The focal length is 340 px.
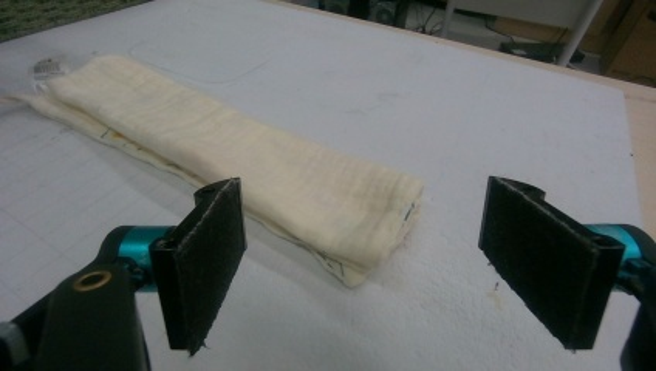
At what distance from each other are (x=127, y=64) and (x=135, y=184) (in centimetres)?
13.8

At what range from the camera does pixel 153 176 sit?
219 mm

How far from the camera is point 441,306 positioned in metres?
0.162

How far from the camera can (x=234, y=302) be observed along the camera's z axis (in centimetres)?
16.0

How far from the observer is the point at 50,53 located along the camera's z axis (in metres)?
0.345

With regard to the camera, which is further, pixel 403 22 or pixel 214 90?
pixel 403 22

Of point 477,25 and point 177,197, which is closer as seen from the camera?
point 177,197

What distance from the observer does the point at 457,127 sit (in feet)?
0.900

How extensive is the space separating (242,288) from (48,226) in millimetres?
120

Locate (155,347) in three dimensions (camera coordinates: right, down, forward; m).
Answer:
(-0.073, 0.069, 0.142)

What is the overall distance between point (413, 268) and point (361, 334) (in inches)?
1.84

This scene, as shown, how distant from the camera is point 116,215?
7.67 inches

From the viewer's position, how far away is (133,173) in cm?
22.1

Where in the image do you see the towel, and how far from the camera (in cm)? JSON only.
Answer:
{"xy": [225, 147], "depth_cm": 21.1}

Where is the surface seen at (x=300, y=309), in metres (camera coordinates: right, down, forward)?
(-0.013, 0.059, 0.159)

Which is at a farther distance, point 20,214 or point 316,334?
point 20,214

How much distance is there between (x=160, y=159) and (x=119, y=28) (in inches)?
11.08

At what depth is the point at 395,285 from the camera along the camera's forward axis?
0.170 m
